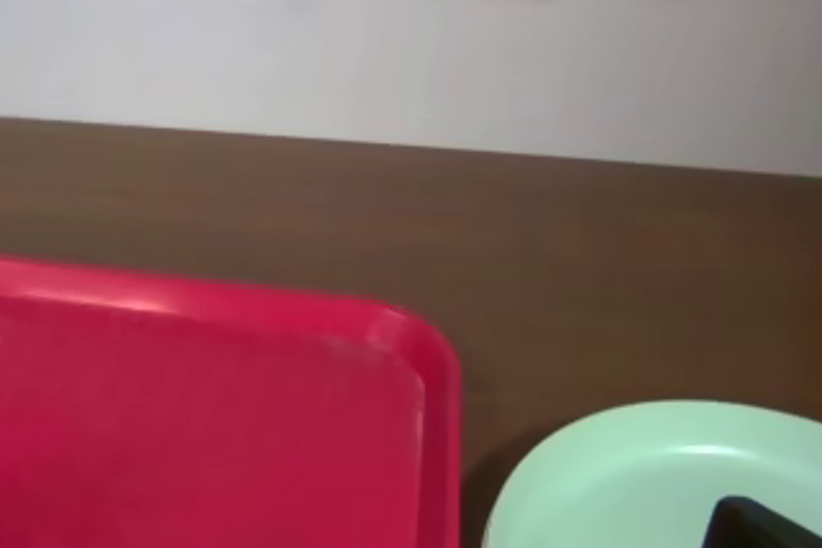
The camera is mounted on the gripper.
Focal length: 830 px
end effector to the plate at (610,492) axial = 17 centimetres
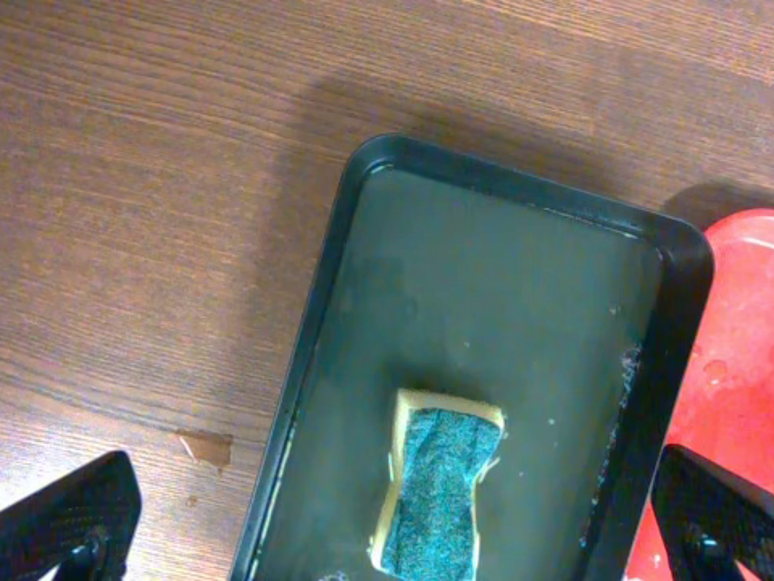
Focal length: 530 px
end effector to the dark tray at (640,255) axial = 20 centimetres
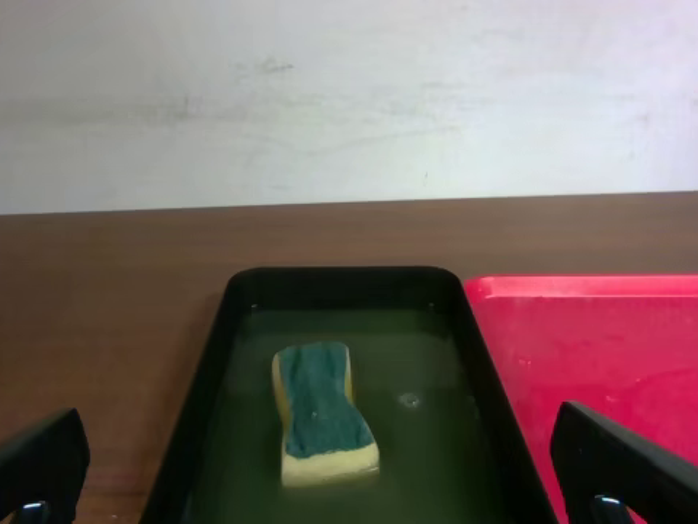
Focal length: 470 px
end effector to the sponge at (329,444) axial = 12 centimetres
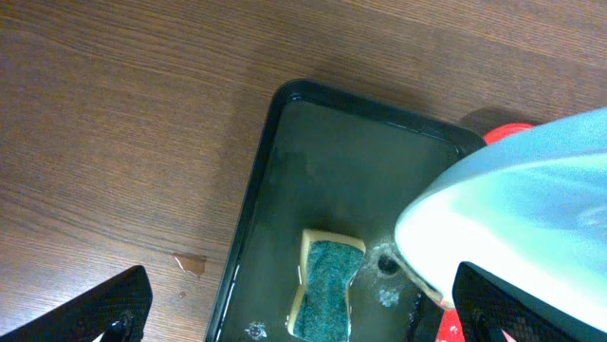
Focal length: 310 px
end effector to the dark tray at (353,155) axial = 20 centimetres
